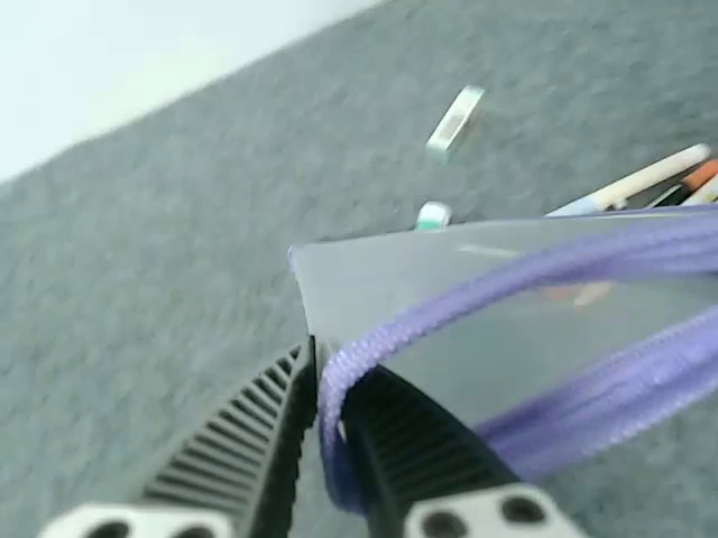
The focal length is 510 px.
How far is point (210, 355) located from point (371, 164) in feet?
0.579

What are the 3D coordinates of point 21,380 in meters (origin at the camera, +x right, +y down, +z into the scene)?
(-0.228, 0.076, 0.346)

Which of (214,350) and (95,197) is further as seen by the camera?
(95,197)

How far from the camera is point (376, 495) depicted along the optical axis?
8.4cm

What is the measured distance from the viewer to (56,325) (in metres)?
0.362

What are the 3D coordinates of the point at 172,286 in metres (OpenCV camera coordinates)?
(-0.130, 0.012, 0.358)

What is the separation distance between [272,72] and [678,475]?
1.345ft

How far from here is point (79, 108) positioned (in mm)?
423

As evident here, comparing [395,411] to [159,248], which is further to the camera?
[159,248]

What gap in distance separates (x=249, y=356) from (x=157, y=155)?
0.209m

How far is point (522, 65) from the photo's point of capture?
0.391 metres

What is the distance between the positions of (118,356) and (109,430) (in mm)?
48

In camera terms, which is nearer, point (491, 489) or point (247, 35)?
point (491, 489)

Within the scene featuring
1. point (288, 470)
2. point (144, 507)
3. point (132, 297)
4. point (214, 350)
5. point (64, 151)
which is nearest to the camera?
point (144, 507)

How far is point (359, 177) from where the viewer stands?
37.1 cm

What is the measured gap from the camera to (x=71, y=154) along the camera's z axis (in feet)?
1.470

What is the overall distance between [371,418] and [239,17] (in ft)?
1.362

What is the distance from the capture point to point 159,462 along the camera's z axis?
85 mm

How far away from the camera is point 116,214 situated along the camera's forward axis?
40.2 cm

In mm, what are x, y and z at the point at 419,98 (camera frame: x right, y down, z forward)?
(48, -134, 397)

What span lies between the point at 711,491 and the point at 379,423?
0.230 metres

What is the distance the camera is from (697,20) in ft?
1.240

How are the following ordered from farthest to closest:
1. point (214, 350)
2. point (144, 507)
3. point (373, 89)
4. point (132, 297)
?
point (373, 89), point (132, 297), point (214, 350), point (144, 507)
